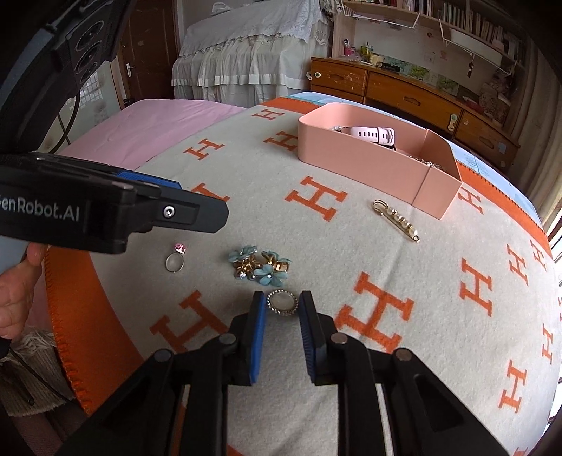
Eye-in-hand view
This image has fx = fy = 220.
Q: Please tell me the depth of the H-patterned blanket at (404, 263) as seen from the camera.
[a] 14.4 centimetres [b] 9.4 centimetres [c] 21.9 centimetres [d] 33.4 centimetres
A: [a]
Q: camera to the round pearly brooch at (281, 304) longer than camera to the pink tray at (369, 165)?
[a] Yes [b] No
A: [b]
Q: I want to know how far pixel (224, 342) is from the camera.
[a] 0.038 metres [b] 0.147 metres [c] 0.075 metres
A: [c]
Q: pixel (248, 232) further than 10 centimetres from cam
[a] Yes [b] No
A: [a]
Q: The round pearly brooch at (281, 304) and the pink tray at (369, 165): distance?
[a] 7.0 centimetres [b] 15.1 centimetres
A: [b]
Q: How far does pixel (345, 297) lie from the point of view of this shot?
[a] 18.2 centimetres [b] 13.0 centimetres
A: [b]
